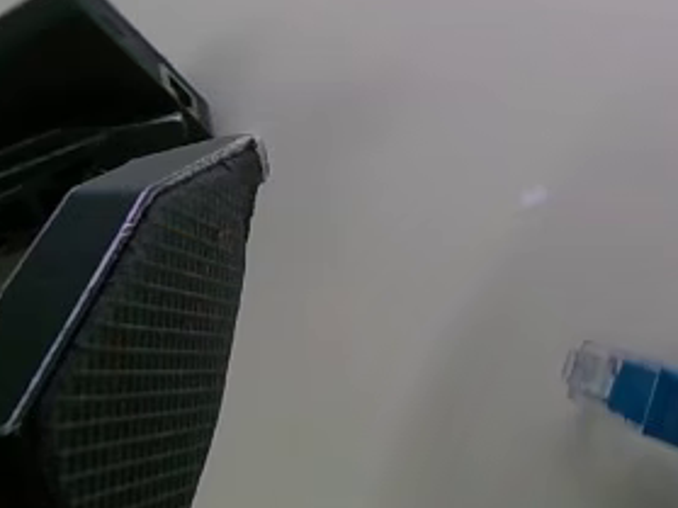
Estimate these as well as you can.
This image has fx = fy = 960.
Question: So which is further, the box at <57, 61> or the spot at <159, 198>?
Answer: the box at <57, 61>

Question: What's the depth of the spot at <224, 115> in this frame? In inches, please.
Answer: ~10.8 in

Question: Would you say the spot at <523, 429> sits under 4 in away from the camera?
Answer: nope

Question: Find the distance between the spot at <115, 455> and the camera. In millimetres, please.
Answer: ~72 mm

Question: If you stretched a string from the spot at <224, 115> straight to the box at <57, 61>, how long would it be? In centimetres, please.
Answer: ~4.6 cm

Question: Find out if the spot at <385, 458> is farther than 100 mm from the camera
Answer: yep

